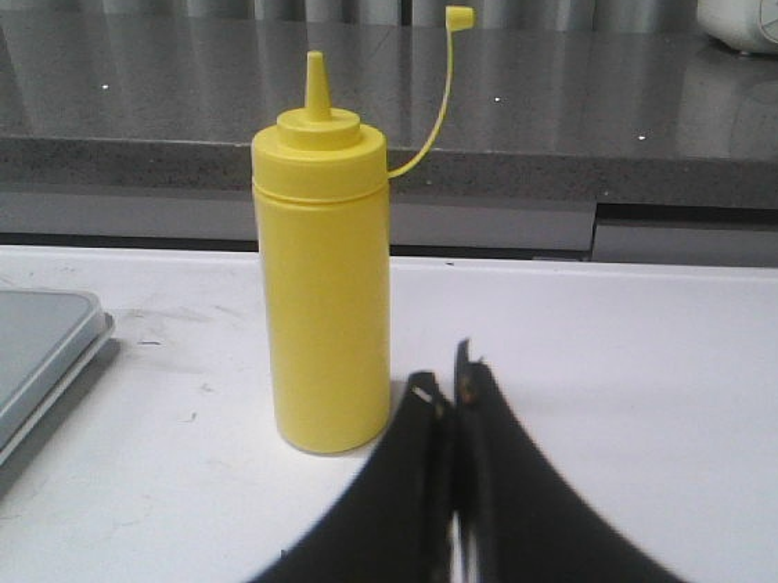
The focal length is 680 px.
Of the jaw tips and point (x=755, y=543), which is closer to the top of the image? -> the jaw tips
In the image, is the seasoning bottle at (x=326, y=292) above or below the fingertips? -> above
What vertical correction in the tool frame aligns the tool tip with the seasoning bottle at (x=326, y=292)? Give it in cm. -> 6.4 centimeters down
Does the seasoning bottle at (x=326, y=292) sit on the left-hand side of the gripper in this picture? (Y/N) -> Y
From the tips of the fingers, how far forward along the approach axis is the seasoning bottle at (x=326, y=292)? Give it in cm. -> 18.6 centimeters
